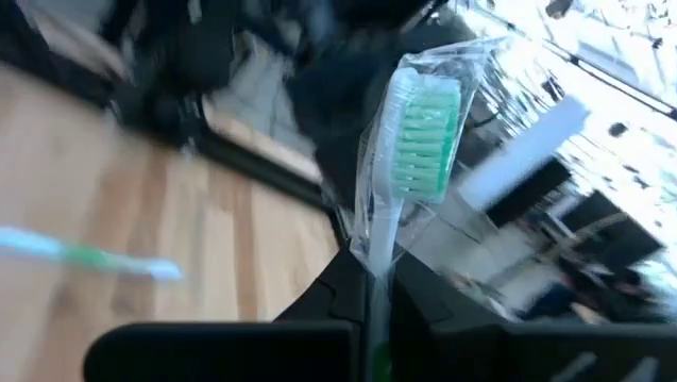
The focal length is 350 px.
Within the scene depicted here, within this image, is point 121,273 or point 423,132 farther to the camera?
point 121,273

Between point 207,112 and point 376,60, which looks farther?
point 207,112

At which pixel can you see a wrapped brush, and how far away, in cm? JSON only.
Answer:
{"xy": [421, 127], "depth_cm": 9.0}

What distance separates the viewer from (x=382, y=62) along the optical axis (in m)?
0.185

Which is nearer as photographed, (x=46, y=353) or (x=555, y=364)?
(x=555, y=364)

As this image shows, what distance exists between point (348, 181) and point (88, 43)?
0.591 meters

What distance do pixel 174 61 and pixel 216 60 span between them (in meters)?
0.054

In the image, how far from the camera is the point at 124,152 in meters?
0.449

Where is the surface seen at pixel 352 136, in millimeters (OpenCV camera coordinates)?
(7, -27, 174)

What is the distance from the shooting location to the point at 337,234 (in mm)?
689

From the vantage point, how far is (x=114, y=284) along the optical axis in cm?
32.7

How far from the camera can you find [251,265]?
0.472 meters

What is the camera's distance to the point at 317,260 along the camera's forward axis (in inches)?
23.05

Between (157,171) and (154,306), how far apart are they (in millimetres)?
201

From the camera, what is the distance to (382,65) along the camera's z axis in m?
0.185

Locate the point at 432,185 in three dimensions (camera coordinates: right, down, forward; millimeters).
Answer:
(24, -1, 90)

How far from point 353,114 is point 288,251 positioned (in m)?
0.400

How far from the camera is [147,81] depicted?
1.600ft
